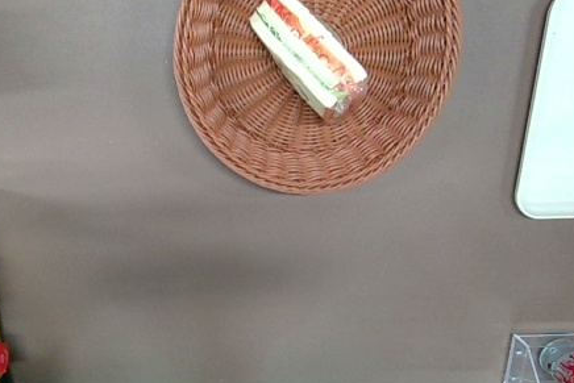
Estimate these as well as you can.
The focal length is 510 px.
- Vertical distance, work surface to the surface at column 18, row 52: 0cm
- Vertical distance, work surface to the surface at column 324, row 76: 12cm
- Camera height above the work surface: 61cm
